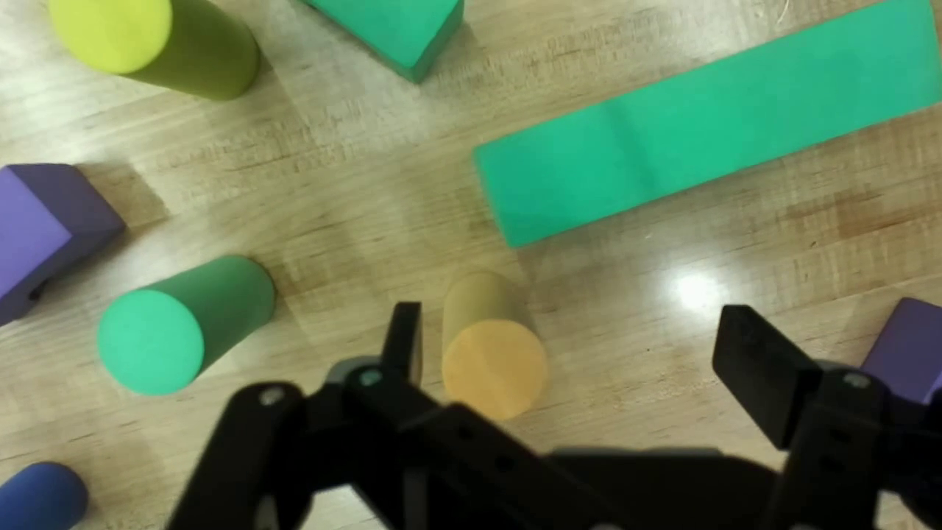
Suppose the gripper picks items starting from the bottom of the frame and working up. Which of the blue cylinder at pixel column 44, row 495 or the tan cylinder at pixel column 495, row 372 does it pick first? The blue cylinder
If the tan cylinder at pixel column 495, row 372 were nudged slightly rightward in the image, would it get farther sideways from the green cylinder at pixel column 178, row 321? Yes
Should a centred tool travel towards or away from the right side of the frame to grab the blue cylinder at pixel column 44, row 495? Away from
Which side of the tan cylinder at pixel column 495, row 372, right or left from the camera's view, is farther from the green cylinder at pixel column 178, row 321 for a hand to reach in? Right
